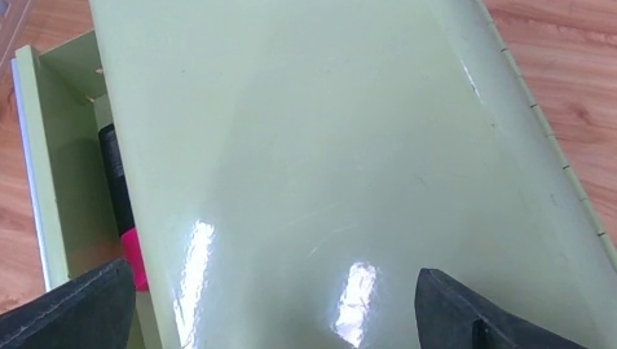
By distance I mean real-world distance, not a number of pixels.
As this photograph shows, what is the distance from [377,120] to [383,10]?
41 millimetres

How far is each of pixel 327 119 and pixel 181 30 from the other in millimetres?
78

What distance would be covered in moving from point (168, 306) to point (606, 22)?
13.91 inches

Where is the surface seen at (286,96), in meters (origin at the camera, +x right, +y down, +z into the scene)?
(-0.008, -0.028, 0.201)

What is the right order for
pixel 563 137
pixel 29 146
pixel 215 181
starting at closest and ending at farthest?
pixel 215 181 → pixel 29 146 → pixel 563 137

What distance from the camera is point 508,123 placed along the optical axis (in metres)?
0.174

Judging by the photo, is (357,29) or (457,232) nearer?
(457,232)

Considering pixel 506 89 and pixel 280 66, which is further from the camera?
pixel 280 66

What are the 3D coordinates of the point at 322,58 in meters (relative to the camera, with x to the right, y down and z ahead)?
(0.005, -0.041, 0.200)

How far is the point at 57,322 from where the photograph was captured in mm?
100

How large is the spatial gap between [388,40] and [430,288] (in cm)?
9.7

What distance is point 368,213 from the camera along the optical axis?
0.179m

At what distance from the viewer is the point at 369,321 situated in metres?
0.169

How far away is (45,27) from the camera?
50.0 cm

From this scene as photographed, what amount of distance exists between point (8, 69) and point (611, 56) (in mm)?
485

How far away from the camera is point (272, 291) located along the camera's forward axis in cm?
18.2

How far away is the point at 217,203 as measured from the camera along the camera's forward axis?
0.199 m

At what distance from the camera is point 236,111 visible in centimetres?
20.7

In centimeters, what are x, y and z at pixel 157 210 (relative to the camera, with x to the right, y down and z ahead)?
(-5.7, 1.4, 20.8)

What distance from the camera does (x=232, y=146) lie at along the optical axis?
0.204 meters

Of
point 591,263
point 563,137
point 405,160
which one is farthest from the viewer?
point 563,137

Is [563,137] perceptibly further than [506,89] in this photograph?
Yes

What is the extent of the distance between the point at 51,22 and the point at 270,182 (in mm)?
402
